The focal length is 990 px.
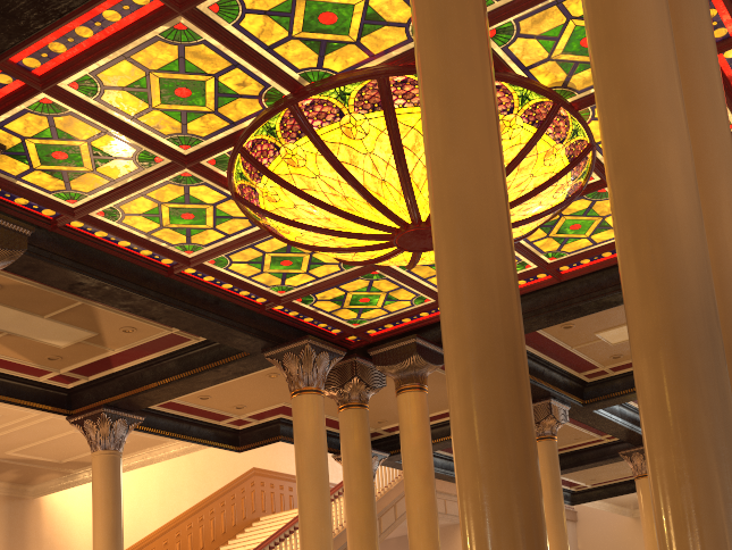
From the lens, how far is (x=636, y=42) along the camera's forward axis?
13.2 feet

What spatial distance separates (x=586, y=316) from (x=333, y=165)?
524 cm

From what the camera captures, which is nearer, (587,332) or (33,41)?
(33,41)

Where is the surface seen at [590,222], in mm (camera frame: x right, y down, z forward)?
(2125, -517, 9493)

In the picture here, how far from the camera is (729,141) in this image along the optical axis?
15.3 feet

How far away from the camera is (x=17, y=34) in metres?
6.35

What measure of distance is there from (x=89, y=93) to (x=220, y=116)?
0.87m

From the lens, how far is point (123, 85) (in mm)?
7309

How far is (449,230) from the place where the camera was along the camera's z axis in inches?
168

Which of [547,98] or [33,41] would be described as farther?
[547,98]

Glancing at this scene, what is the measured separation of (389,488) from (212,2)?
14302 millimetres

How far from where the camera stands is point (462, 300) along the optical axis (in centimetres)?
412

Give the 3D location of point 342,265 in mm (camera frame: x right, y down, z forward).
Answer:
(-231, -80, 10044)

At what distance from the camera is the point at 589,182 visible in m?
8.80

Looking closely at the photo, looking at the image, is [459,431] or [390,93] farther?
[390,93]

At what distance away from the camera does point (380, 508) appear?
19049 mm

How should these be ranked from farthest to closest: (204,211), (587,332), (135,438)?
(135,438)
(587,332)
(204,211)

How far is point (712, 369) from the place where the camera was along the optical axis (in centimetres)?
346

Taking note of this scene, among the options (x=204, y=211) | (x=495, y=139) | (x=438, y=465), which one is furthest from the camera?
(x=438, y=465)

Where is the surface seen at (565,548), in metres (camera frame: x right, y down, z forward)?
(2.75, 3.71, 13.04)

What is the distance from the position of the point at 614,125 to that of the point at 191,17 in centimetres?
348

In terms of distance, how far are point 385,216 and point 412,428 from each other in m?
3.65

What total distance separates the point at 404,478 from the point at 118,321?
346cm
